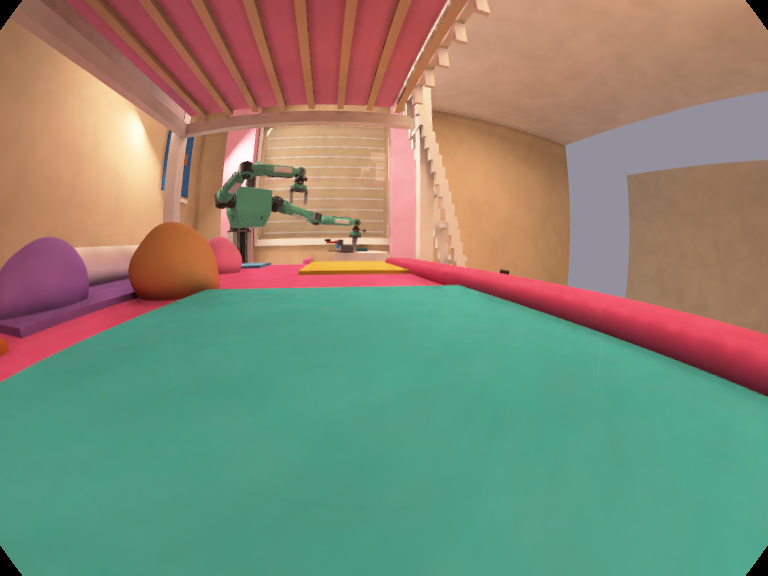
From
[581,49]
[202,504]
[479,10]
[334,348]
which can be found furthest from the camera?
[581,49]

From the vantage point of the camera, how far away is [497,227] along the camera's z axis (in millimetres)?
3240

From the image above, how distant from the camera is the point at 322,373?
17.1 cm

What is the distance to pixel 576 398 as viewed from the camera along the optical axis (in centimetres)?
12.4

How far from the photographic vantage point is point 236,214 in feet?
5.900

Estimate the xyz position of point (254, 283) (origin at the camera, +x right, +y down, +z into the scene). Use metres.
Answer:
(-0.362, -0.013, 0.722)

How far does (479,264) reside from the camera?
3.263m

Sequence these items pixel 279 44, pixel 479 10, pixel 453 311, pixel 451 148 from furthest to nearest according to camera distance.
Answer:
pixel 451 148 > pixel 279 44 > pixel 479 10 > pixel 453 311

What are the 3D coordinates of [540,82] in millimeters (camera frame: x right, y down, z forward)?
(1535, -2016, 1901)

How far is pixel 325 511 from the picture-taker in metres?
0.067

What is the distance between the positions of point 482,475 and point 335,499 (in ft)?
0.174

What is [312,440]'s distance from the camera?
0.341 ft

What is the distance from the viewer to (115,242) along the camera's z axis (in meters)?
1.294

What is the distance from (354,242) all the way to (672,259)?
531.0 cm

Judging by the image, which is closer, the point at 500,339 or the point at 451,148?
the point at 500,339

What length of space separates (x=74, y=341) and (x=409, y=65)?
1.520 metres

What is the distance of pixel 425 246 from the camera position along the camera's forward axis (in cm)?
172.1

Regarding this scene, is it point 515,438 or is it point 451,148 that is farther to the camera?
point 451,148

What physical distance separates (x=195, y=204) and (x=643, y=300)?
7219 millimetres

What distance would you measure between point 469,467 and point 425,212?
1707 mm

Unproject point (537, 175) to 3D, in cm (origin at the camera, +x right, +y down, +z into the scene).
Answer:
(213.4, -156.4, 325.1)

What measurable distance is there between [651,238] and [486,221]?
3683 mm

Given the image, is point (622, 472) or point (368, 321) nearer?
point (622, 472)
